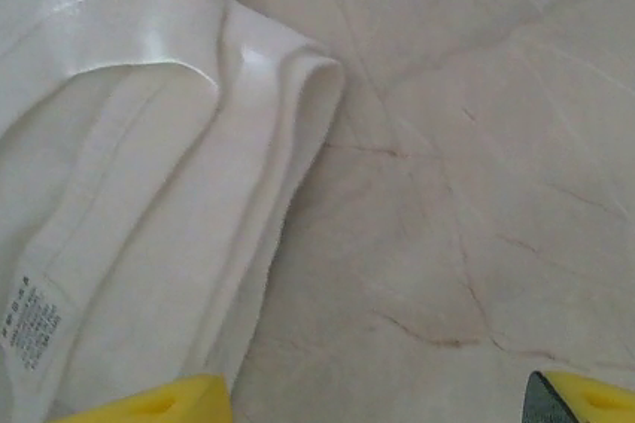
Operator: If the care label at (35, 307) slid sideways at a constant speed, which way, left or right, would get it out of the photo later?
Robot: right
Operator: If the gripper pulled the care label at (35, 307) sideways toward itself, which way would the care label at (35, 307) slide, right or left, from the camera's view?
Robot: right
